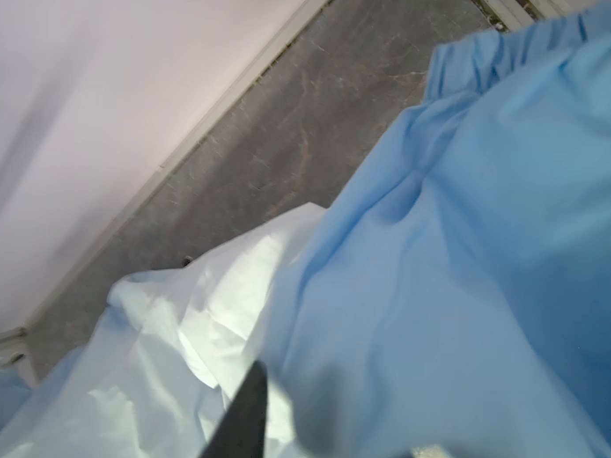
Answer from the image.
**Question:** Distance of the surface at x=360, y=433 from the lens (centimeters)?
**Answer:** 15.1 cm

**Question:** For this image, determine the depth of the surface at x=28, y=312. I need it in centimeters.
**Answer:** 74.6 cm

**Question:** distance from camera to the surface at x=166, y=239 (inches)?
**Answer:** 20.0 in

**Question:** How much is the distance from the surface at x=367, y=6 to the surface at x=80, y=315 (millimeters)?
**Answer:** 762 mm

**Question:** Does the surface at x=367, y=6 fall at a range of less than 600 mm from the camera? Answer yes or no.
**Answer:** yes

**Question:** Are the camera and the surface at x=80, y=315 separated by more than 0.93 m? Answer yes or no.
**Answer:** no

